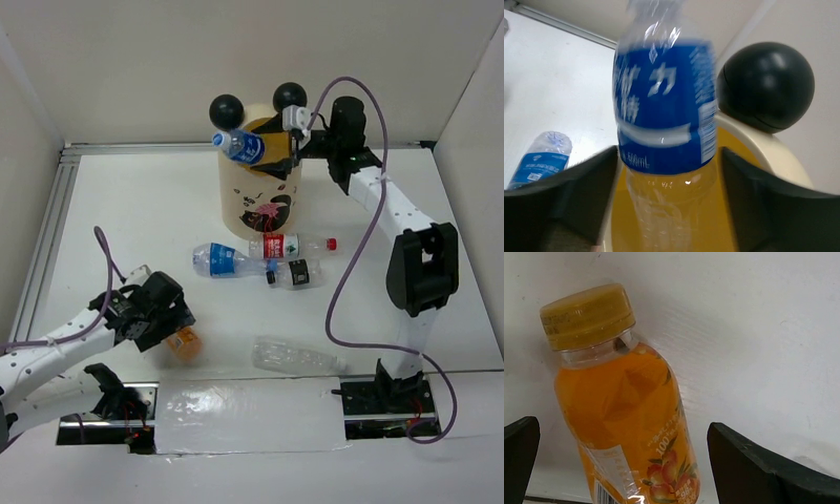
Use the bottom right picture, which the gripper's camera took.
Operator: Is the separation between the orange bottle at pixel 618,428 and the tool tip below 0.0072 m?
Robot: no
